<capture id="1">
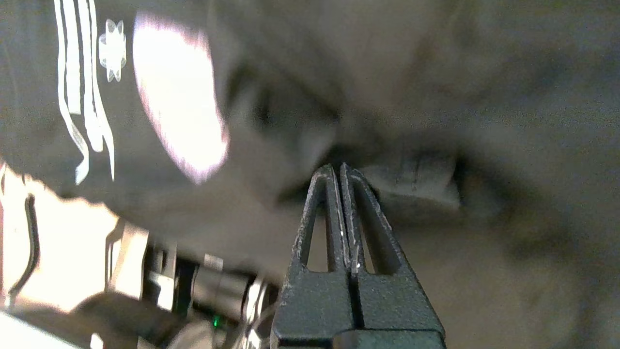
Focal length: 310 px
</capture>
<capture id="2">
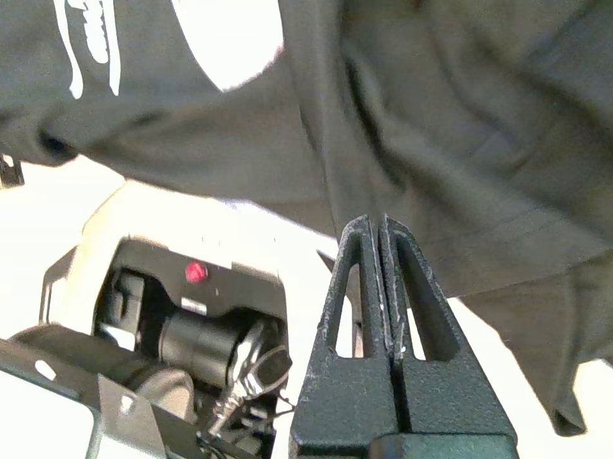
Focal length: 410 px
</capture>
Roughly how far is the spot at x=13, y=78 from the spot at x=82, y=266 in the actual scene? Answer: 44.9 centimetres
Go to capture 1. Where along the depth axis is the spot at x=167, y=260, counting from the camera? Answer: 61.6 centimetres
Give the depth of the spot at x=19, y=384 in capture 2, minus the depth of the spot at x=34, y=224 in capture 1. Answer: -66.4 centimetres
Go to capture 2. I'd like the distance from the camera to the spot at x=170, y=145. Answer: 17.8 centimetres
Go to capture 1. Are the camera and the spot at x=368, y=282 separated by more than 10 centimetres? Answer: No
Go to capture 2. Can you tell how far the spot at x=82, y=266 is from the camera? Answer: 61.9 centimetres
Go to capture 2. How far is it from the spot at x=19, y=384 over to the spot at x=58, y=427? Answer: 4.8 centimetres
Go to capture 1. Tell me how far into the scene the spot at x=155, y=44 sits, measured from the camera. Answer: 14.8 centimetres
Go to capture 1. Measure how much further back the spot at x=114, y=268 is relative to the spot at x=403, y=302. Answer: 57.2 centimetres
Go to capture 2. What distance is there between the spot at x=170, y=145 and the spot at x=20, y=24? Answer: 11.0 centimetres
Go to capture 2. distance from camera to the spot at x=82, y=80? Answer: 20.7 centimetres
